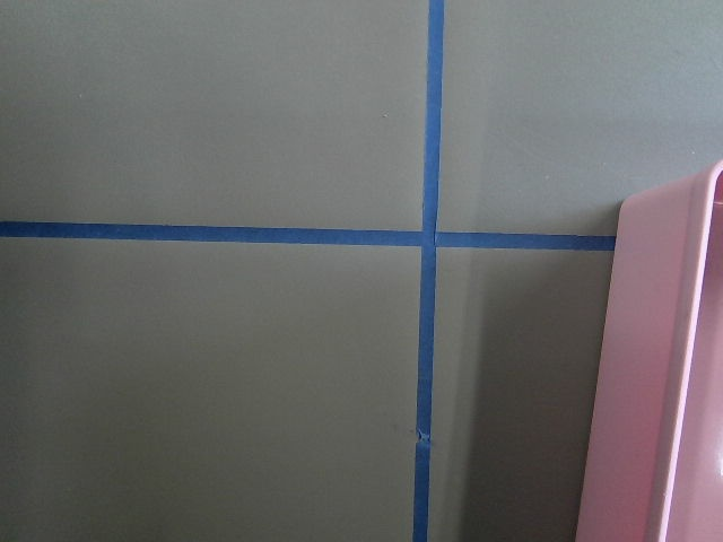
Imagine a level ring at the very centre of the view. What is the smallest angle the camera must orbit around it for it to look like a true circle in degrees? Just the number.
4
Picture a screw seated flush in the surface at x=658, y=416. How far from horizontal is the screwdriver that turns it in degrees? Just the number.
6
